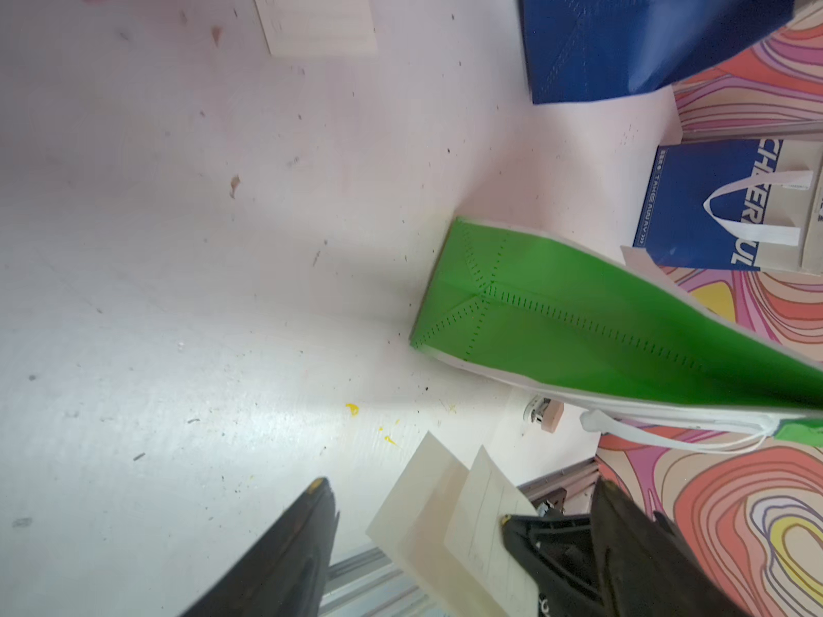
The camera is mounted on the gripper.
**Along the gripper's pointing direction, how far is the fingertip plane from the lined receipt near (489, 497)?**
5.6 cm

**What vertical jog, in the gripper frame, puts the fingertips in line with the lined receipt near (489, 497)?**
down by 7.9 cm

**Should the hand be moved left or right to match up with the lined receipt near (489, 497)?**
right

